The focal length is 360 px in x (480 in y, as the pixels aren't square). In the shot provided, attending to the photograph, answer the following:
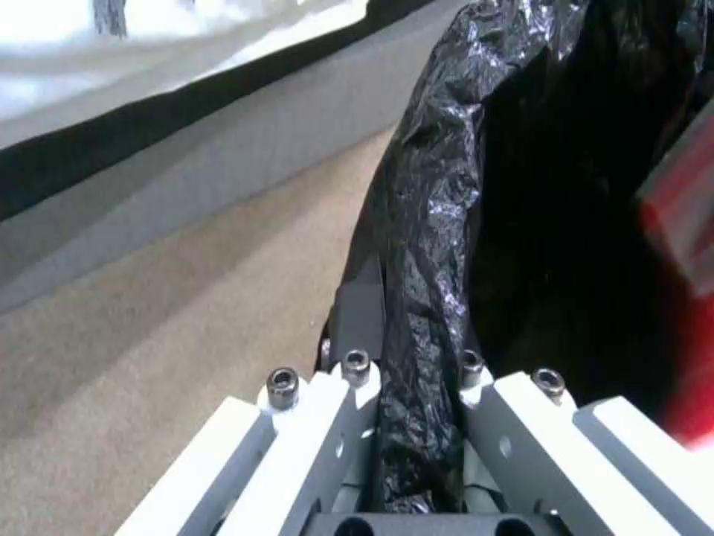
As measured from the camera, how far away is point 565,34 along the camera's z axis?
0.138m

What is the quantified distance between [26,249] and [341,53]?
497 millimetres

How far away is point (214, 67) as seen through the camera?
0.369 metres

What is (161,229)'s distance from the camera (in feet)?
1.860

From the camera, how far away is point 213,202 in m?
0.612

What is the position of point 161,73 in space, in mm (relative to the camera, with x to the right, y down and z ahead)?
(-178, -133, 324)

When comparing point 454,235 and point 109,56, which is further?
point 109,56

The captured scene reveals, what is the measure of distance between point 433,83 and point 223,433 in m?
0.104

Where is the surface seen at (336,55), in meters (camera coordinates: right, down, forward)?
(-0.040, -0.276, 0.622)

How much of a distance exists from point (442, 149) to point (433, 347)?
0.049 metres

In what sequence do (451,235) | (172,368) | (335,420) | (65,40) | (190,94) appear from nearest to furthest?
(335,420) → (451,235) → (65,40) → (190,94) → (172,368)

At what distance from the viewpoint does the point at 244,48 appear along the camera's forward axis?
1.234ft

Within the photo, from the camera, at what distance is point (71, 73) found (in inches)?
10.37

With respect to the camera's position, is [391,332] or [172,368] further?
[172,368]

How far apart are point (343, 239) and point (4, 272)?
0.471 meters

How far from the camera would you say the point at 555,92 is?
149 mm

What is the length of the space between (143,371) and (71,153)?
22.6cm

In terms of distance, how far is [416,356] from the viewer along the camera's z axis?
9.3 centimetres

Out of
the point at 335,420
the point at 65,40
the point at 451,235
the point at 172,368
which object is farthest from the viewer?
the point at 172,368

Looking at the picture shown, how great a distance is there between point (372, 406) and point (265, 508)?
38mm

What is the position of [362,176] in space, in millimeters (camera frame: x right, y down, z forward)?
(6, -151, 775)

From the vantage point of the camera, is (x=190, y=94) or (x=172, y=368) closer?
(x=190, y=94)

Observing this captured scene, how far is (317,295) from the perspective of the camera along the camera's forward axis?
0.601 meters
